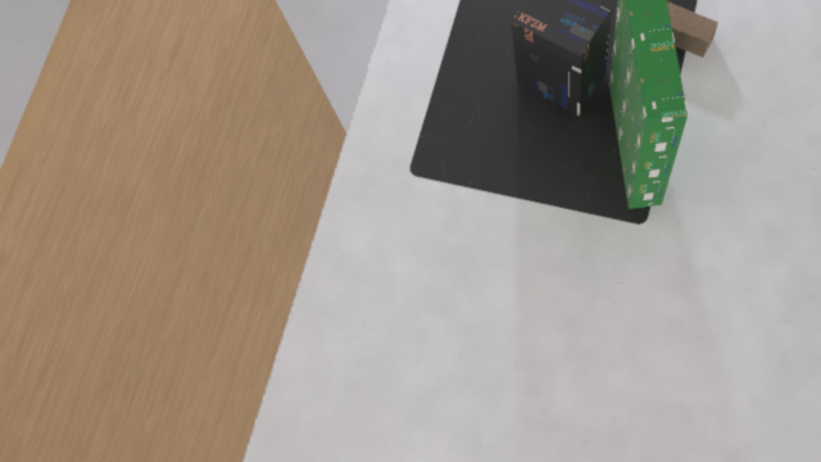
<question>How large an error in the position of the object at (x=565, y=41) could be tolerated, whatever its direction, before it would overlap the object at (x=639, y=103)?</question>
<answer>1.0 cm.</answer>
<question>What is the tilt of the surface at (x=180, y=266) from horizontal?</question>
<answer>90°.</answer>
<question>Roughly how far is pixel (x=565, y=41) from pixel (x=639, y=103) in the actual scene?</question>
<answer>13.6 cm.</answer>
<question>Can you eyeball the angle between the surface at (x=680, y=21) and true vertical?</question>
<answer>90°.</answer>
